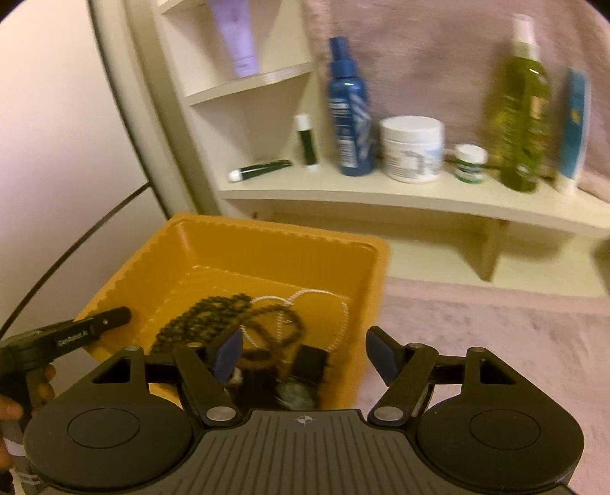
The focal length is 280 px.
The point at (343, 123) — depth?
263 millimetres

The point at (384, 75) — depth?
244 millimetres

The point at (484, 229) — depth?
321 millimetres

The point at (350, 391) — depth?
171 millimetres

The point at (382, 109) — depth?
269 millimetres

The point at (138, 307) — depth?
290 millimetres

